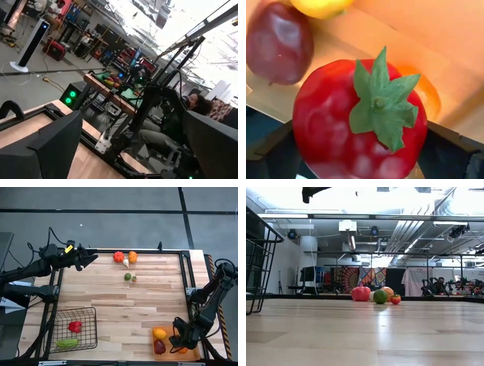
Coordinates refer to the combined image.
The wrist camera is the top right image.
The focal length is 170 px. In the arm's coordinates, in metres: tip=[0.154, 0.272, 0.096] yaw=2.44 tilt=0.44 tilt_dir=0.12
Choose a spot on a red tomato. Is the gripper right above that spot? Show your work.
Red tomato: at (345, 128)
Spot straight below the gripper: (380, 56)
Offset right in the picture ≈ 0.000 m
Offset up in the picture ≈ 0.029 m, after correcting for the viewing angle (in raw pixels, the point is below the landing spot)
Picture right, in the arm's axes = (cos(yaw), sin(yaw)) = (cos(2.44), sin(2.44)) = (-0.764, 0.645)
Picture up, in the arm's axes = (-sin(yaw), cos(yaw)) = (-0.645, -0.764)
Move = offset right × picture right + offset up × picture up = 0.000 × (-0.764, 0.645) + 0.029 × (-0.645, -0.764) = (-0.019, -0.022) m
New position = tip + move = (0.154, 0.272) + (-0.019, -0.022) = (0.135, 0.250) m
Length of the move = √((-0.019)² + (-0.022)²) = 0.029 m
Lined up (within 0.02 m)? 0.029 ≥ 0.02, so no
